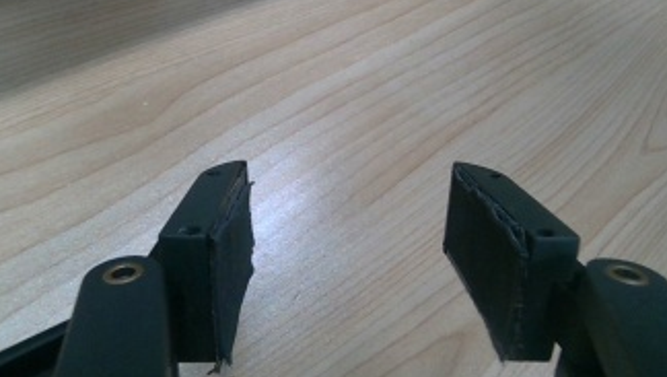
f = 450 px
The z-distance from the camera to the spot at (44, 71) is 15.6 centimeters.
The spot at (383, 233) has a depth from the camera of 16.0 centimeters.
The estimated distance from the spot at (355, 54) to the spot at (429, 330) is 11.9 centimeters.
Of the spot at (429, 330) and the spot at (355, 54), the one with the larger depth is the spot at (355, 54).
